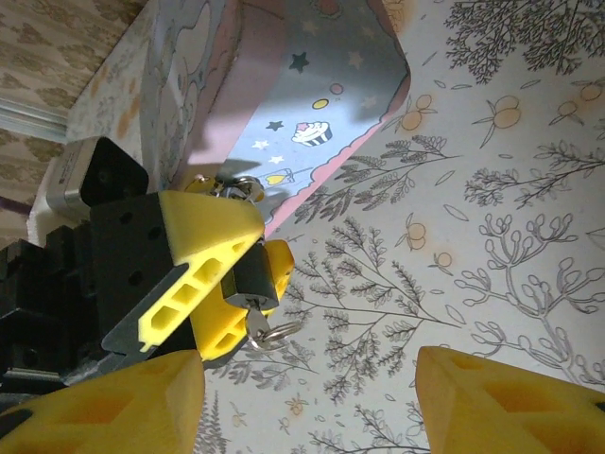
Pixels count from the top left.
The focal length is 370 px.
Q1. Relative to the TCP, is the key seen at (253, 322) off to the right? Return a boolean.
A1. False

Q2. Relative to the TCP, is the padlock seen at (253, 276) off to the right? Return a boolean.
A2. False

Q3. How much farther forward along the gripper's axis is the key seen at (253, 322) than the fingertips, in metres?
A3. Approximately 0.048 m.

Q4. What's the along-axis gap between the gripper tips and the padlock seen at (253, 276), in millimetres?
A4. Approximately 60 mm.

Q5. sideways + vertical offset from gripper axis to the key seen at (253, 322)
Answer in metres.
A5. Left: 0.021 m and down: 0.025 m.

